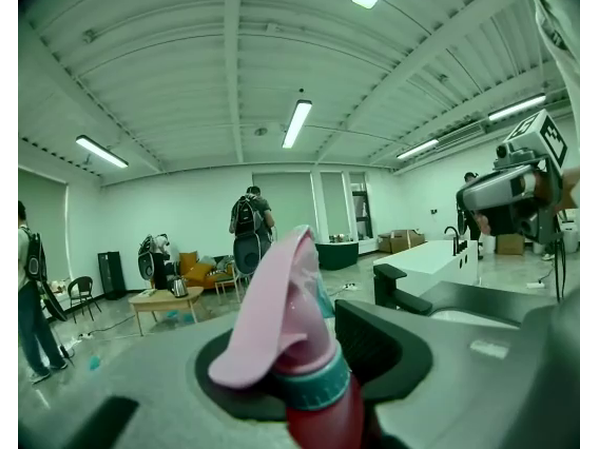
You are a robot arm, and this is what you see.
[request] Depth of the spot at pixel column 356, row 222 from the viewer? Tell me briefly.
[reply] The camera is 4.51 metres from the spot at pixel column 356, row 222.
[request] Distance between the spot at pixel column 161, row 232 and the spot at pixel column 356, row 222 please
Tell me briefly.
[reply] It comes to 5.03 metres.
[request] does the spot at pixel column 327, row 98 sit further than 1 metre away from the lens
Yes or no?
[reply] Yes
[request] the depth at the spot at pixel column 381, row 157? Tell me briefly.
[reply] Close to 3.88 metres.
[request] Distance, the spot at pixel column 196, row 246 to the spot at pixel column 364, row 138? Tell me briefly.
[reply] I get 4.48 metres.
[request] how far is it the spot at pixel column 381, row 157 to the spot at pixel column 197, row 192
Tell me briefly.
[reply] 4.72 metres
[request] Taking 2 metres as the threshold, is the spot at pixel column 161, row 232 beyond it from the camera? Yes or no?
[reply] Yes
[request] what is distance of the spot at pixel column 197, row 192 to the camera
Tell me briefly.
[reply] Approximately 3.29 metres.
